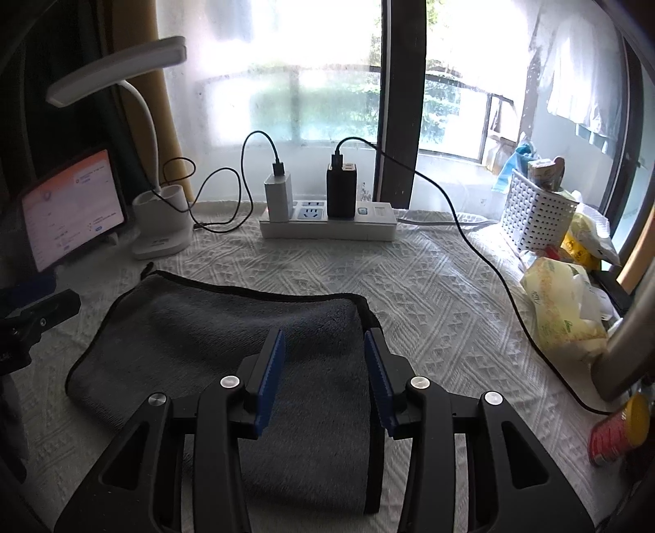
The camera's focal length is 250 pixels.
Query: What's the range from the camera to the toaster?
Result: not in the image
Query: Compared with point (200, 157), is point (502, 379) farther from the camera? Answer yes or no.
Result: no
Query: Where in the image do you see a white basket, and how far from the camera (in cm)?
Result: (536, 213), 25.5 centimeters
